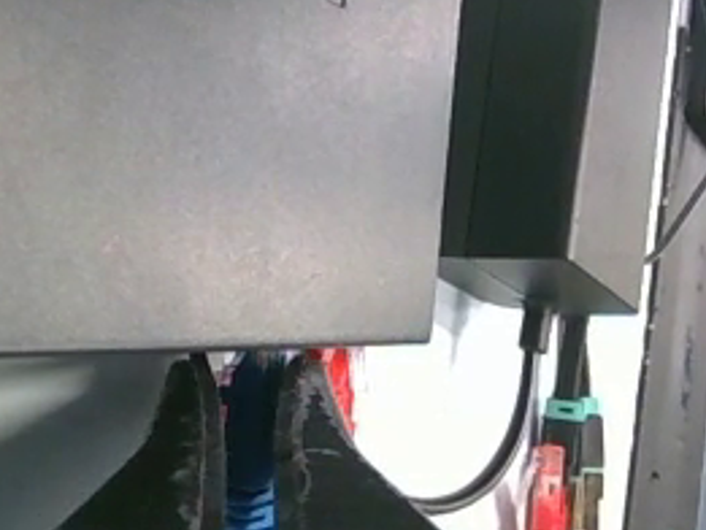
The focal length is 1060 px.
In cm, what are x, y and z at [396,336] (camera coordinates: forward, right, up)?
(15.7, 0.6, -1.1)

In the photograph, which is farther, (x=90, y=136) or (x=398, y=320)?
(x=398, y=320)

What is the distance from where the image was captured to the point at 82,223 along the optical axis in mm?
100

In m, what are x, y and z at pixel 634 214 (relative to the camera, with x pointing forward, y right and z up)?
(0.241, 0.062, 0.011)

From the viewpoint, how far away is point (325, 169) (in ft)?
0.450

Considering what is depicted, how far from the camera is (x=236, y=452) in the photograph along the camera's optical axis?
0.108 m

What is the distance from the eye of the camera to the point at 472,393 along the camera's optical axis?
0.261 m

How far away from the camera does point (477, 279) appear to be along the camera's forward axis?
9.18 inches

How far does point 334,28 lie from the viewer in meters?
0.137

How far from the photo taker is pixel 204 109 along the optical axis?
11.5 centimetres

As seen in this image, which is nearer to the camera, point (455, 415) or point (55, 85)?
point (55, 85)

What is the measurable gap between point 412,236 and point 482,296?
9.8 centimetres

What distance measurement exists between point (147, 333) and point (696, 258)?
0.406 meters

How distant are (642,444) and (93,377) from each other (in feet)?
1.035

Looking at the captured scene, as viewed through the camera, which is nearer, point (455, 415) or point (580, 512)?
point (455, 415)

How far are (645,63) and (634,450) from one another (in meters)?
0.203

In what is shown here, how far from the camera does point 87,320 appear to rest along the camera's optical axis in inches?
4.01
